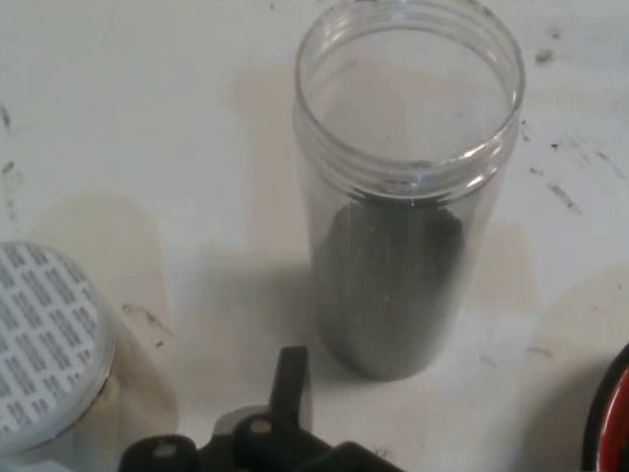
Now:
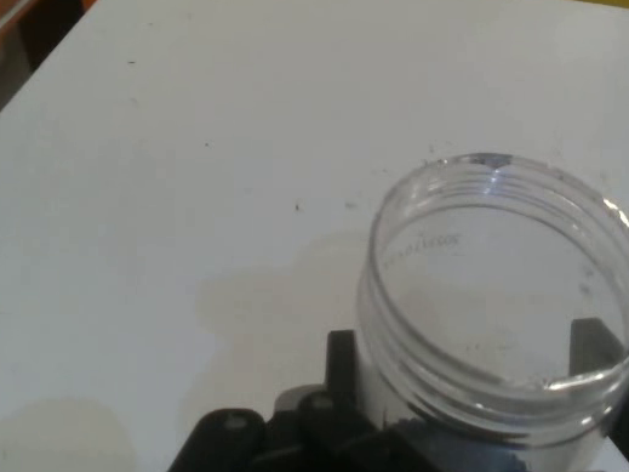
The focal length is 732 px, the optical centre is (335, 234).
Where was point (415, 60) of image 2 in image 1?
out of view
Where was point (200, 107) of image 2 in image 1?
out of view
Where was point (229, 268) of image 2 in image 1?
[214, 71]
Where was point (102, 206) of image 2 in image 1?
[93, 23]
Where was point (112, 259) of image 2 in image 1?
[110, 71]
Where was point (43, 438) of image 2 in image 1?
[79, 226]
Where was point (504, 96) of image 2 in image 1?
out of view
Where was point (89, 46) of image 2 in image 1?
out of view
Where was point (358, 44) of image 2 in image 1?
out of view
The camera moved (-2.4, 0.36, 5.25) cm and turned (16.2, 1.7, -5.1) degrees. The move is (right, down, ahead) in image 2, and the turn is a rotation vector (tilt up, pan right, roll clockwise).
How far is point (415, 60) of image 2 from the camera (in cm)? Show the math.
In image 1: out of view, so can't triangulate
Depth ≈ 51.0 cm
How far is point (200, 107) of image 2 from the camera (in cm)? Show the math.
In image 1: out of view, so can't triangulate
Depth ≈ 45.6 cm
